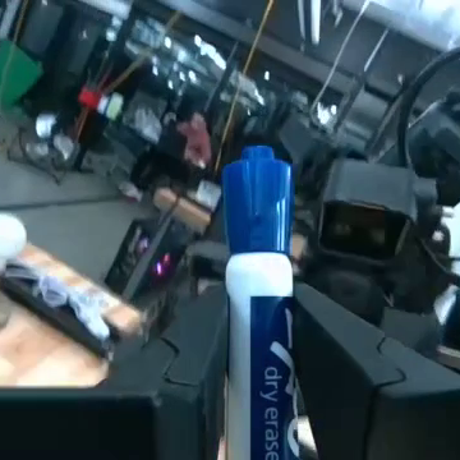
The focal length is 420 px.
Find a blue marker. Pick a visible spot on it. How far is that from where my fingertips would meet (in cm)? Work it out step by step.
Where the fingertips would meet: pixel (262, 306), depth ~ 11.0 cm
Blue marker: pixel (262, 395), depth ~ 9.0 cm
Forward = object depth - fingertip depth = 9.0 - 11.0 = -2.0 cm
Right of the fingertips ~ -0.2 cm
Down from the fingertips ~ 1.6 cm
Distance = sqrt(forward**2 + right**2 + down**2) = sqrt((-2.0)**2 + (-0.2)**2 + 1.6**2) = 2.6 cm
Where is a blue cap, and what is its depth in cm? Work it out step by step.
Location: (256, 179)
Edges: (224, 199), (293, 199)
Size in pixels = 293 - 224 = 69 px
Actual size ~ 1.7 cm
Distance = focal length * actual size / size in pixels = 420 * 1.7 / 69 = 10.3 cm
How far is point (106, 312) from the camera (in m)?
0.73
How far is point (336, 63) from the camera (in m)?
4.30
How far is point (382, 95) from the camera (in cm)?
430.3
